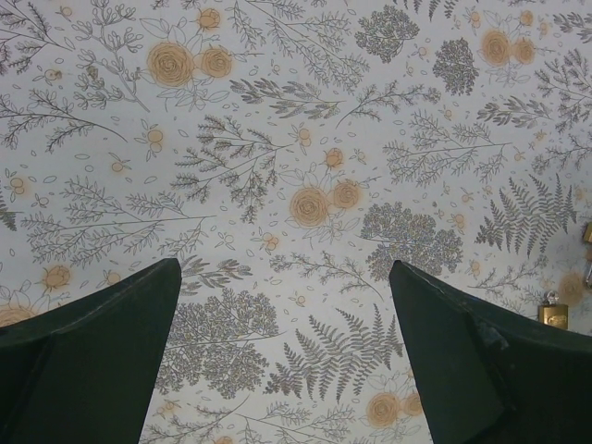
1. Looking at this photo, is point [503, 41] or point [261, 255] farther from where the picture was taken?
Point [503, 41]
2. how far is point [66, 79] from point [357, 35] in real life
Approximately 274 millimeters
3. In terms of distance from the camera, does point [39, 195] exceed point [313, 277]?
Nope
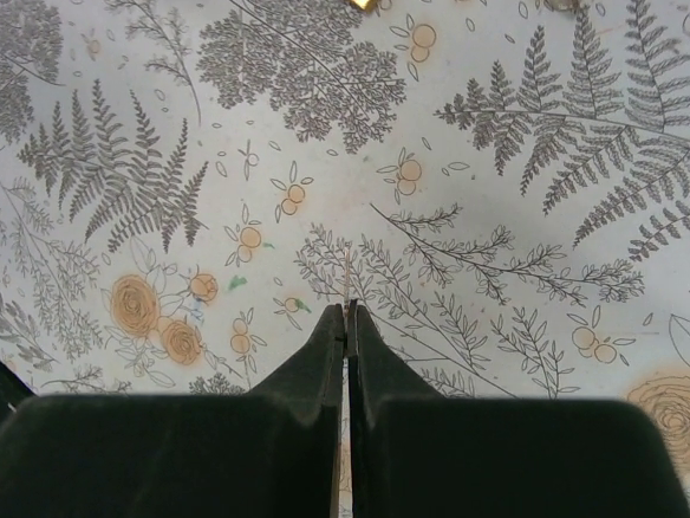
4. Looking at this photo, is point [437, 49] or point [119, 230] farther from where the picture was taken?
Point [119, 230]
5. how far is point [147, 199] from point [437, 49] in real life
Approximately 185 millimeters
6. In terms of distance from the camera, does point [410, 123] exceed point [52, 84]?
Nope
